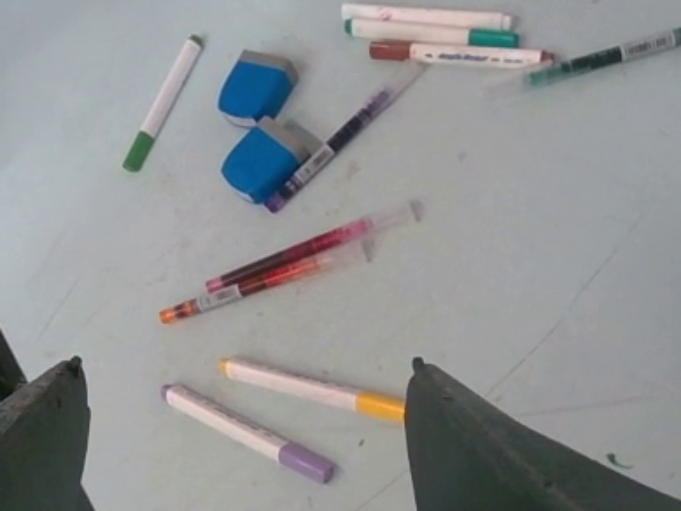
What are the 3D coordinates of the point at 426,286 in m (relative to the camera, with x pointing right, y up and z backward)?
(0.049, -0.019, -0.459)

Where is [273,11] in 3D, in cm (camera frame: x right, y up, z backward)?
(-5.4, 19.0, -59.6)

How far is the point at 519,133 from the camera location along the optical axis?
0.49 metres

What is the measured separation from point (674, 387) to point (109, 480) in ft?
1.08

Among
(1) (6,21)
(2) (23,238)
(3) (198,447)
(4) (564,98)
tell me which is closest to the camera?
(3) (198,447)

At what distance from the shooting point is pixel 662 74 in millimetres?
477

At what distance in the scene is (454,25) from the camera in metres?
0.53

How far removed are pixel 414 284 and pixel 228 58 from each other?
0.818 feet

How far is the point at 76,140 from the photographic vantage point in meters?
0.60

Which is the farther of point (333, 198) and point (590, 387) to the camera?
point (333, 198)

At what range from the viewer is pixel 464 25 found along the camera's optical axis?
52.5 centimetres

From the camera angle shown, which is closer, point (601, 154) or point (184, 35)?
point (601, 154)

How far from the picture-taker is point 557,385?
1.354 ft

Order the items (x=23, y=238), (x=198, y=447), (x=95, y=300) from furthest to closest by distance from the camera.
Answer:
(x=23, y=238)
(x=95, y=300)
(x=198, y=447)

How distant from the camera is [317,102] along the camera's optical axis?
54.4 cm

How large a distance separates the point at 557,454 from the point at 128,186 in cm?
50.6

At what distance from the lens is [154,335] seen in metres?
0.50

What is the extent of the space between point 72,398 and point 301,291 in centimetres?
35.2

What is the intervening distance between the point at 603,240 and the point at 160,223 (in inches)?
11.52

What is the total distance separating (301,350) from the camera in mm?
462

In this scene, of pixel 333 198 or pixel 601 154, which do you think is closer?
pixel 601 154

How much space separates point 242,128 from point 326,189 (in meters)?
0.09

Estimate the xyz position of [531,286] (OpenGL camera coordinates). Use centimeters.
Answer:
(10.6, -1.8, -44.1)
